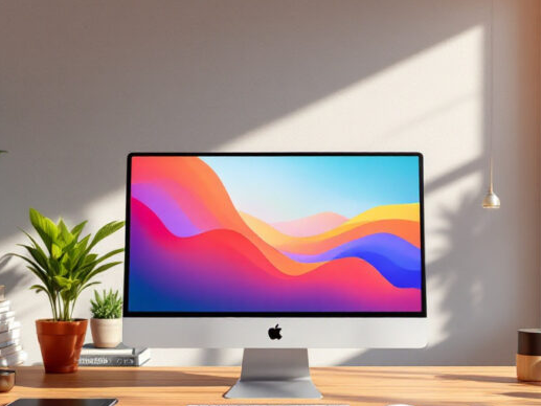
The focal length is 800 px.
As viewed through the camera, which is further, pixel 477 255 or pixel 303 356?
pixel 477 255

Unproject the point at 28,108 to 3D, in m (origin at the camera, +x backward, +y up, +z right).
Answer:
(-3.67, 0.43, -1.11)

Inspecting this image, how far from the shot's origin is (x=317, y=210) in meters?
1.96

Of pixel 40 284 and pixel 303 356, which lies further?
pixel 40 284

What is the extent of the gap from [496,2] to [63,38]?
199cm

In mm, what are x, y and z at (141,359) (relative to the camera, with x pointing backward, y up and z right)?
(-2953, -584, -480)

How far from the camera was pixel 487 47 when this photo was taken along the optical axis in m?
3.68

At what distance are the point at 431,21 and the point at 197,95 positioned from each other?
1120mm

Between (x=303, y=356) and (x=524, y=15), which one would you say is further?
(x=524, y=15)

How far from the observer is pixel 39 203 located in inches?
144

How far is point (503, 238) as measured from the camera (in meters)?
3.66

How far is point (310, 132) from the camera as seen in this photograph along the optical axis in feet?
12.0

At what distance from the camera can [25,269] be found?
3.65m

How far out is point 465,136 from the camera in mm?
3667

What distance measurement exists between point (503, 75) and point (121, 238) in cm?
190

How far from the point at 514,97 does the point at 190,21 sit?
1516 millimetres

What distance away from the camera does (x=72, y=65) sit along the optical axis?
3.68m

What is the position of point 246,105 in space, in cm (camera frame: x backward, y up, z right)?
(-366, 44, -11)

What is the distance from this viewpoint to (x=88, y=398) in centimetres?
179

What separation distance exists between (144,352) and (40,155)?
1.17m

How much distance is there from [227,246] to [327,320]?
0.30 meters
